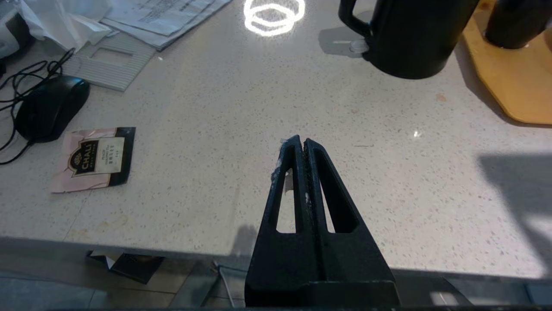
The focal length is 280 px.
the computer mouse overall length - 110 mm.
